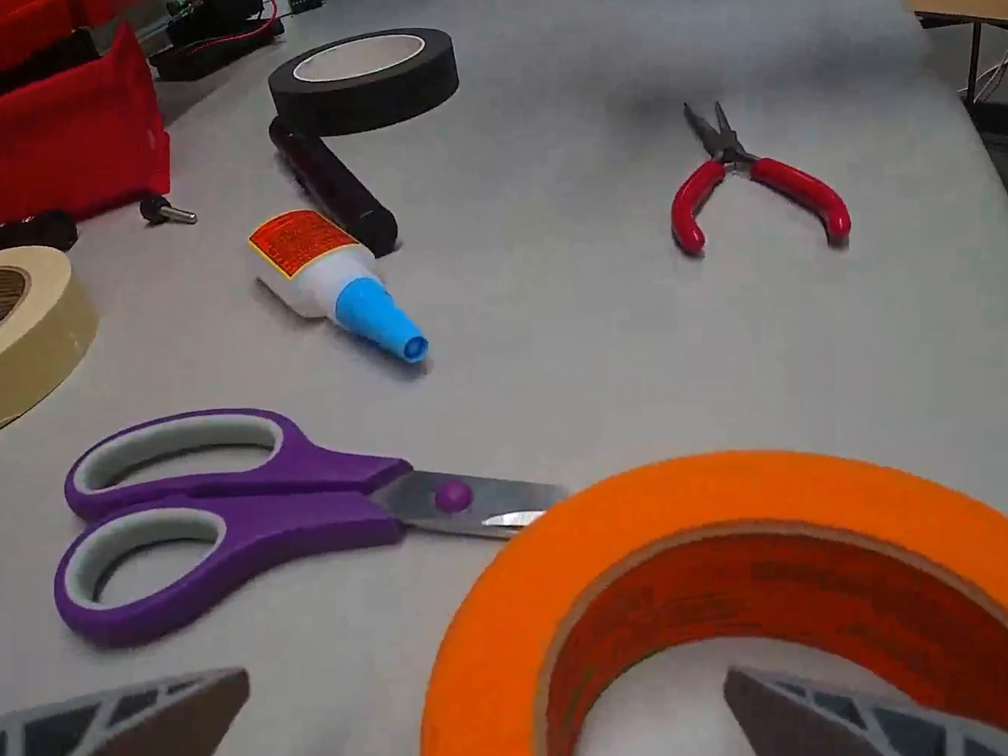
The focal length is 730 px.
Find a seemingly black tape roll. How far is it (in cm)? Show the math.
Location: (386, 78)
Edges: (274, 102), (455, 62)
Size in the image = √((455 - 274)² + (102 - 62)²) = 185 px
Real size ≈ 10.6 cm
Distance from the camera = focal length · real size / size in the image = 730 · 10.6 / 185 = 41.8 cm
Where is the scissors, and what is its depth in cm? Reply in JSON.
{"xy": [312, 501], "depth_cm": 19.0}
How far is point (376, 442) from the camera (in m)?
0.217
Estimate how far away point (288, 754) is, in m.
0.154
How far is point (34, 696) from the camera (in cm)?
17.3
